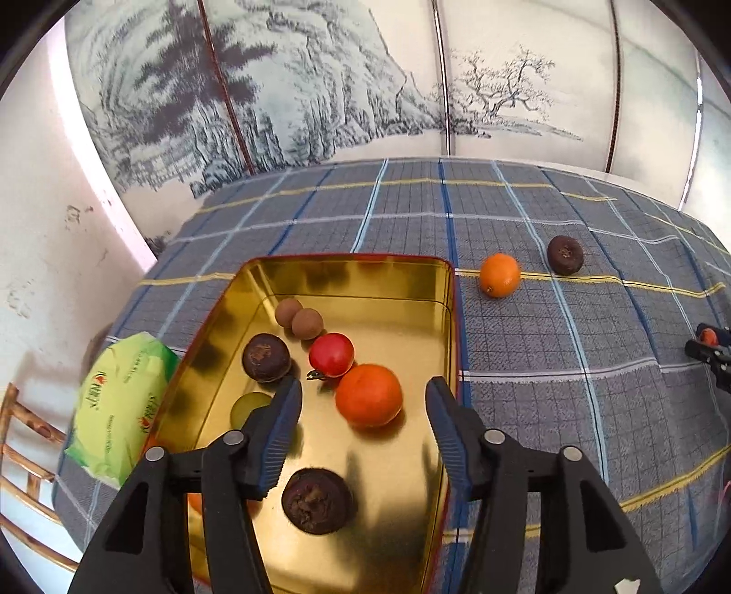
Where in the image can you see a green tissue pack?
(121,402)

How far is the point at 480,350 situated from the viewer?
0.639 ft

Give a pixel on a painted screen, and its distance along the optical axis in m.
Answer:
(320, 82), 0.456 m

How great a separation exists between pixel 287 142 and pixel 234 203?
0.223 metres

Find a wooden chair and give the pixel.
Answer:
[20, 460]

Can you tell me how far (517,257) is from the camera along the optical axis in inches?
10.08

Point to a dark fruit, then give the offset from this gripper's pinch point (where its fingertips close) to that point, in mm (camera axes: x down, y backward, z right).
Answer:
(565, 255), offset (-89, -89, 197)

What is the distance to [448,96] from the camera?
1.564 ft

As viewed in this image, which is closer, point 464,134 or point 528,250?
point 528,250

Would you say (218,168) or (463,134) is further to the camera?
(218,168)

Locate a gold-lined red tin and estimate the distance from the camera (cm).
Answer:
(366, 270), 21.4 cm

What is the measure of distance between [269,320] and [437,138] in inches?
22.86

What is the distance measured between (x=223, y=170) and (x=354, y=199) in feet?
1.482

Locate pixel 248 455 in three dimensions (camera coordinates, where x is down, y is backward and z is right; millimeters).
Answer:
(40, -66, -32)

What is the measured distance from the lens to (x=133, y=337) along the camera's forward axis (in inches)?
7.27

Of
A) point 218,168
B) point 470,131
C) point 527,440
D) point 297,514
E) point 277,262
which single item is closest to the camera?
point 297,514

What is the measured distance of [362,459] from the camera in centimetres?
15.7

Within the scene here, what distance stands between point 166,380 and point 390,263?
0.206 m

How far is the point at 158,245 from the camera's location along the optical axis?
2.456ft

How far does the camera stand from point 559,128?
45.7 cm

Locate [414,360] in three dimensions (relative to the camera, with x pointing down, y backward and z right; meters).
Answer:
(0.036, -0.198, 0.037)

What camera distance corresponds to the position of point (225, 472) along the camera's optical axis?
0.055 metres

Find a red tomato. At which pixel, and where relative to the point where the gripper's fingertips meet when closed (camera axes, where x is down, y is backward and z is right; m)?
[331,354], offset (-0.006, -0.051, -0.020)
